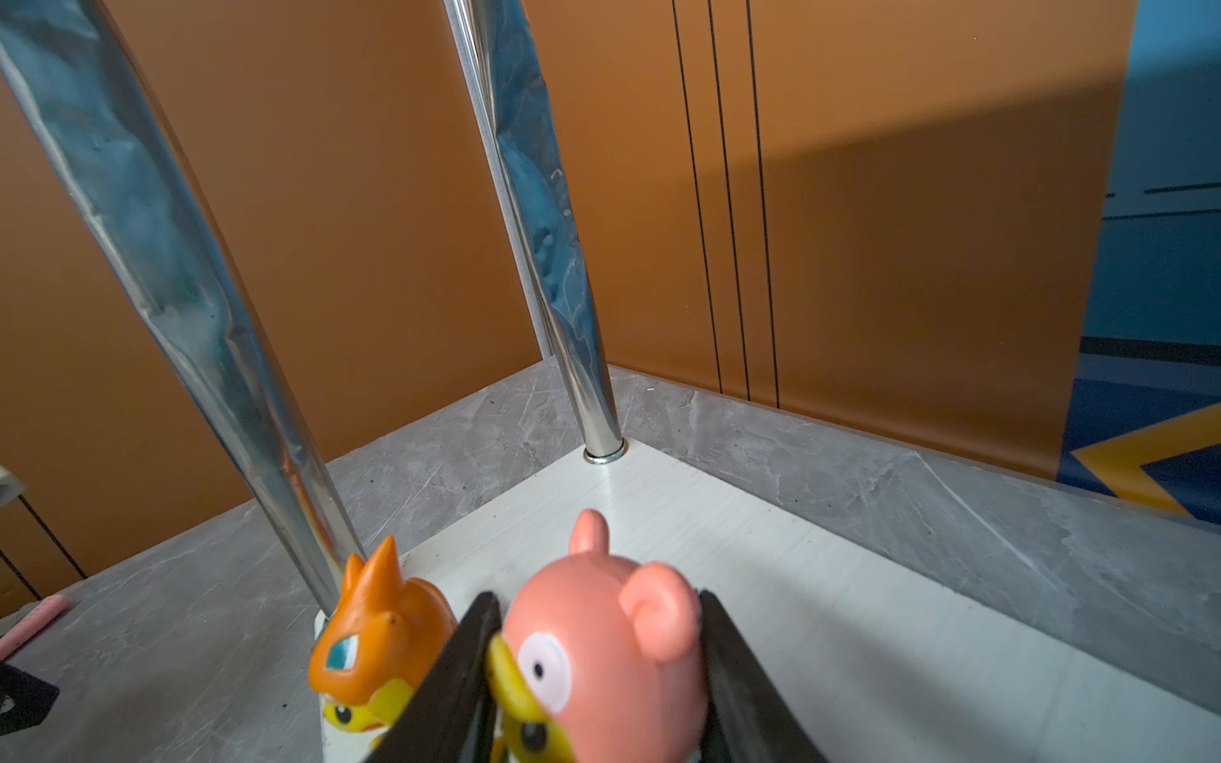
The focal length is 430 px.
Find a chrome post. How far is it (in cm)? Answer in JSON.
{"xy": [277, 465], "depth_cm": 17.9}
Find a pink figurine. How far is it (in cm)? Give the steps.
Location: (595, 663)
Opposite edges: (497, 636), (699, 636)
Apparent size = 699 - 497 = 202 px
True size ≈ 3.5 cm
Depth = focal length * true size / apparent size = 430 * 3.5 / 202 = 7.5 cm
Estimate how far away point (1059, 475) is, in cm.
28.7
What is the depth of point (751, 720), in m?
0.061
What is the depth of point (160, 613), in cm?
35.6
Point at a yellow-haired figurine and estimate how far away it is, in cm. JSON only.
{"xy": [383, 639], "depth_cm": 12.0}
